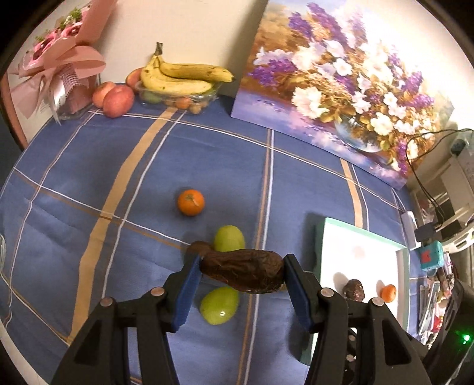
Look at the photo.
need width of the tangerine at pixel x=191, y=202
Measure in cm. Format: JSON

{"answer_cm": 3.9}

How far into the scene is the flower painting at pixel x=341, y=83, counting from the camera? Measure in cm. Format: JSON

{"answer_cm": 27.0}

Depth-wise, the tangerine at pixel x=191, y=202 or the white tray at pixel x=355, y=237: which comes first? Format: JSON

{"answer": "tangerine"}

